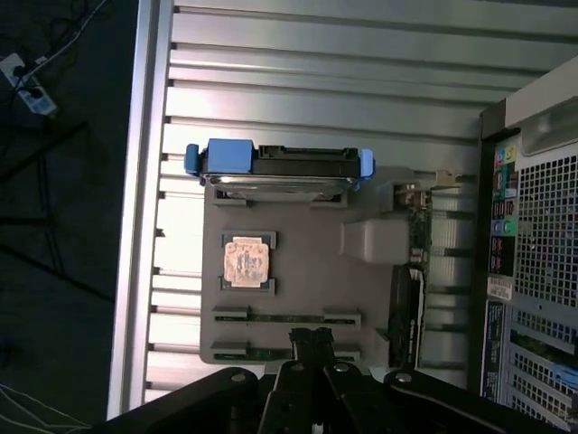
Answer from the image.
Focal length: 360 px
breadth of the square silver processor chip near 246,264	43 mm
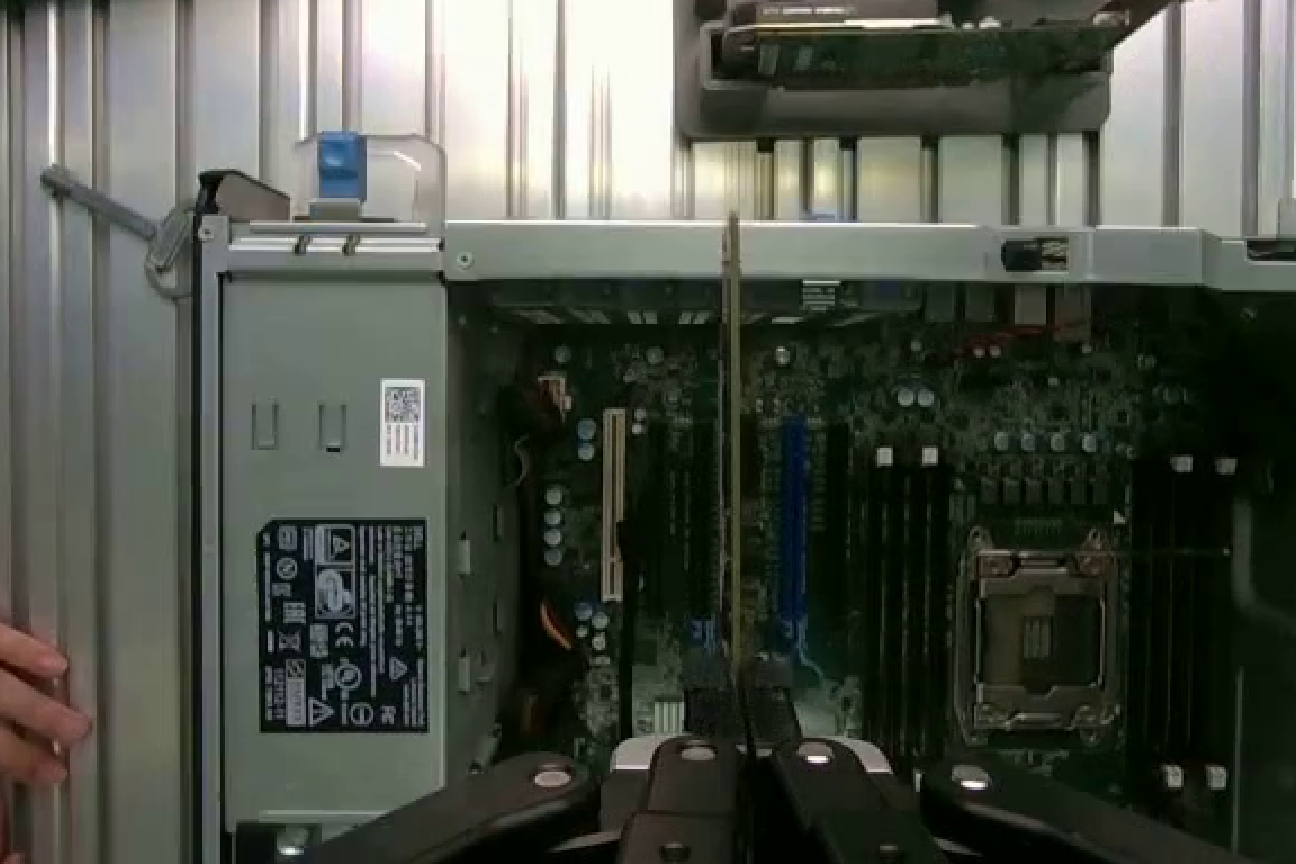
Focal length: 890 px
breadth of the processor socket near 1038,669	75 mm
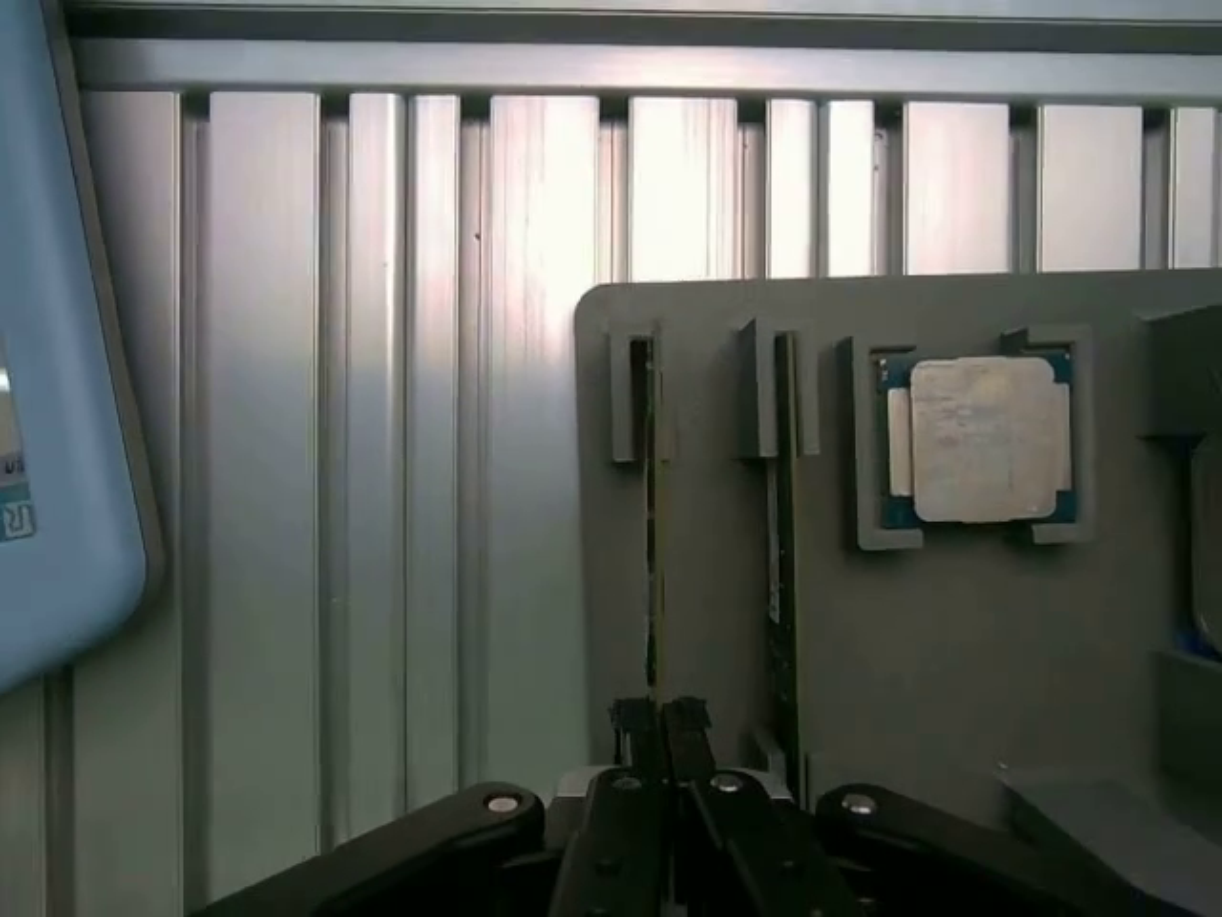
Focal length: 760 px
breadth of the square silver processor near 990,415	42 mm
